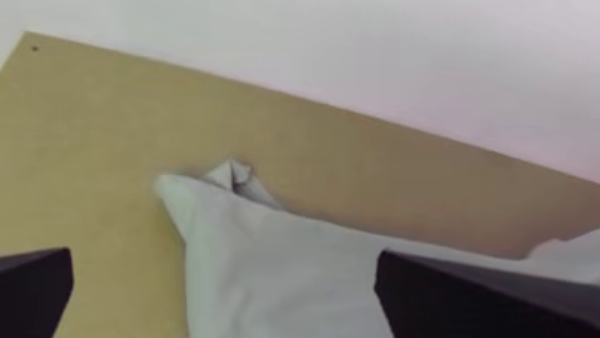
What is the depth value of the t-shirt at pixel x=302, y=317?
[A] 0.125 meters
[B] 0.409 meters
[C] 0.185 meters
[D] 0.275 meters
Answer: [B] 0.409 meters
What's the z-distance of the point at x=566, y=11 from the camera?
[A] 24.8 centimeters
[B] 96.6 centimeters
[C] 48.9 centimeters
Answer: [C] 48.9 centimeters
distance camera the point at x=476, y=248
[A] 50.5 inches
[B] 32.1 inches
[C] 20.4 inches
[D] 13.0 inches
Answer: [C] 20.4 inches
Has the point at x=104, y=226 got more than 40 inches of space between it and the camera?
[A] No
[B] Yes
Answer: [A] No
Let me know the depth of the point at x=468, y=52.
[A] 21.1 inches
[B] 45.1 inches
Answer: [A] 21.1 inches
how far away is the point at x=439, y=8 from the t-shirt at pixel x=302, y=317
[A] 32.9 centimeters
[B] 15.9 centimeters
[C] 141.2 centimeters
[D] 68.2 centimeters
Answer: [A] 32.9 centimeters
